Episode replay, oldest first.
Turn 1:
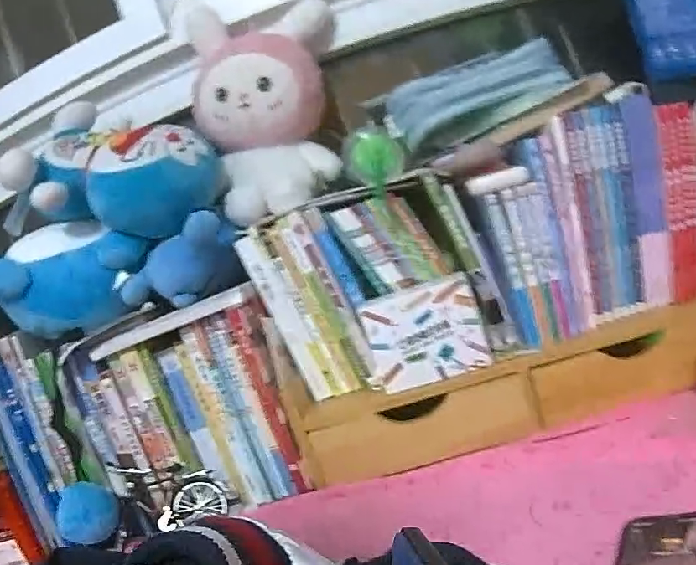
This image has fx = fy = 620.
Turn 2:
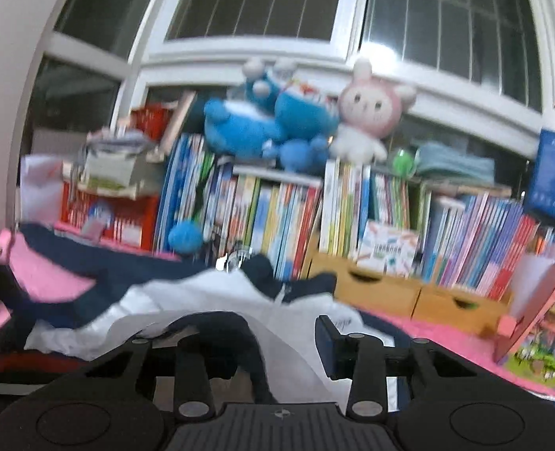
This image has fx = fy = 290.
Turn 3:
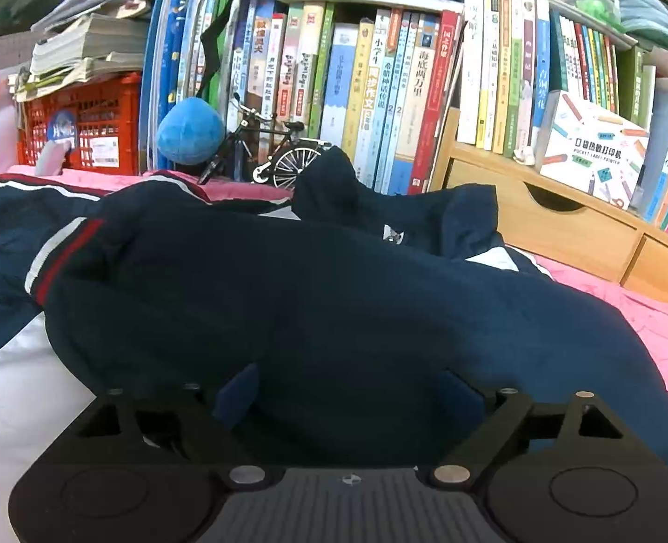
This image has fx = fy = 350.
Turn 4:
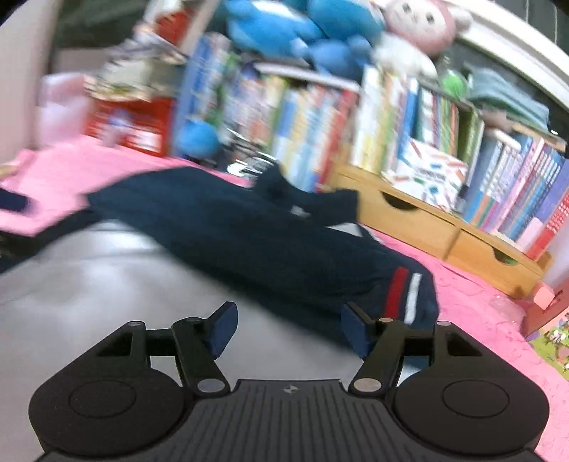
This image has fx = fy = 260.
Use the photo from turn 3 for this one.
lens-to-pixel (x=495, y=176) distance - 30 centimeters
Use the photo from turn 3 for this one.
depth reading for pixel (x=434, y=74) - 29 centimeters
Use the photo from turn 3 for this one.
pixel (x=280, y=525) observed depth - 4 centimeters
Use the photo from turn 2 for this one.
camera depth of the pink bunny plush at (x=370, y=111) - 63 centimeters
